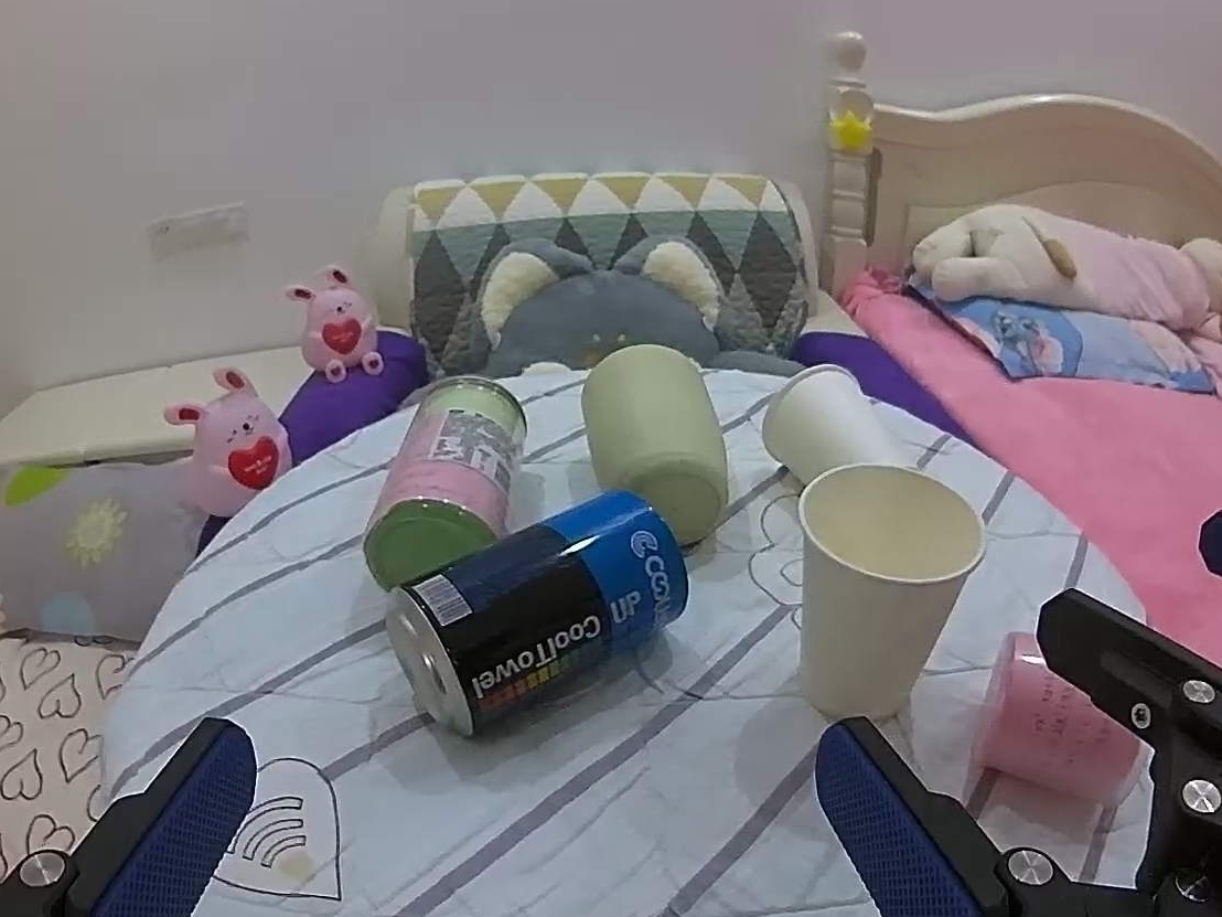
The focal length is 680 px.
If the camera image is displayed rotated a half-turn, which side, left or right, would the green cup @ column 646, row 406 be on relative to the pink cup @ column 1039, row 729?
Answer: Right
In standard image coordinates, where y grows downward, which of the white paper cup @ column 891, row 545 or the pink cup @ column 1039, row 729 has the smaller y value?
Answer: The white paper cup
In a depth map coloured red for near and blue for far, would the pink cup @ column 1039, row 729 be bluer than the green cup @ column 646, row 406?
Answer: No
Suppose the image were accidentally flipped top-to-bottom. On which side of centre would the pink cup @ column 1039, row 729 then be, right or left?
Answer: Right
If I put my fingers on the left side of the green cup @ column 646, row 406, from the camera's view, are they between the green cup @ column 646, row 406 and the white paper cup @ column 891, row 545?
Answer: No
